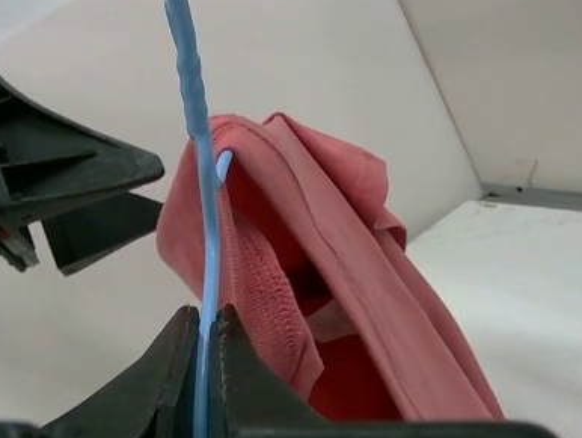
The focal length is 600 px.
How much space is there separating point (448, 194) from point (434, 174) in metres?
0.04

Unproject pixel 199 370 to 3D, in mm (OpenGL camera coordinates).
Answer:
(-16, -27, -103)

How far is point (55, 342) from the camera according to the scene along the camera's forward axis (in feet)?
2.62

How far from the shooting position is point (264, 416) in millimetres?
80

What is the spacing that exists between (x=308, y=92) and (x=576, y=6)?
35.5 centimetres

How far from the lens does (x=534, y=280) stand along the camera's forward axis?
0.74 m

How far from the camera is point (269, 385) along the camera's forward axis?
3.63 inches

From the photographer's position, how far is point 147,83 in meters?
0.80

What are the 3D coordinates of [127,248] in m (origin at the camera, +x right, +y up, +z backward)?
(-0.230, -0.041, -0.821)

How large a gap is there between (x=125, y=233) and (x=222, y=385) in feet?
0.94

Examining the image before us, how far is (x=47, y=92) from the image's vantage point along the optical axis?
75.1 centimetres

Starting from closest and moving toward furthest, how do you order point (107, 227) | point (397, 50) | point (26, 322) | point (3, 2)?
point (107, 227) → point (3, 2) → point (26, 322) → point (397, 50)

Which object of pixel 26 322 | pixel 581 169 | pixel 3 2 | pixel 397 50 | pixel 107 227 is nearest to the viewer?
pixel 107 227

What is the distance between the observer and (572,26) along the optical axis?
2.462 ft

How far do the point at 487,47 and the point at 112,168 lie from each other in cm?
71.7

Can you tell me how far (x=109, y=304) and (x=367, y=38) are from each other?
0.55 metres

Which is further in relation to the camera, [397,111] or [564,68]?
[397,111]

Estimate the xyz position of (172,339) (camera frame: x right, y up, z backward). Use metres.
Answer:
(-0.024, -0.024, -0.116)

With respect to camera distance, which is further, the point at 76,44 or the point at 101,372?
the point at 101,372

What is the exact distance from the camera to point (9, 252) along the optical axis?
0.30 m

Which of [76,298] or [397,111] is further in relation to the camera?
[397,111]

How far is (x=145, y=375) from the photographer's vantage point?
0.312 feet

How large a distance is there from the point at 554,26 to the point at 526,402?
462 millimetres
